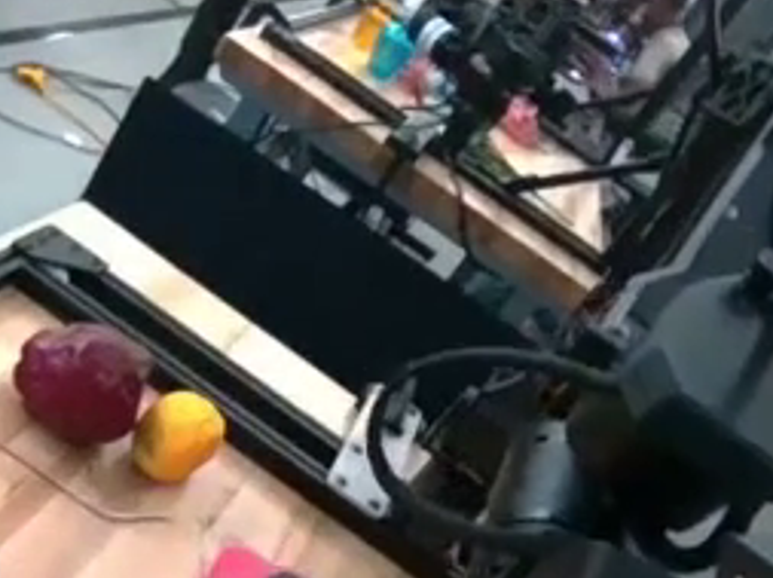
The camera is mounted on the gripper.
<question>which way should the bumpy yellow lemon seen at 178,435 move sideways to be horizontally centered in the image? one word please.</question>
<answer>right</answer>
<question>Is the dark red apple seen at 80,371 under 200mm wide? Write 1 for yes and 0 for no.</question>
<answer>1</answer>
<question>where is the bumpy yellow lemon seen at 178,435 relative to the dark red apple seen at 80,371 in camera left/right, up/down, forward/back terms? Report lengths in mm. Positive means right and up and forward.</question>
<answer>+60, -41, +24</answer>
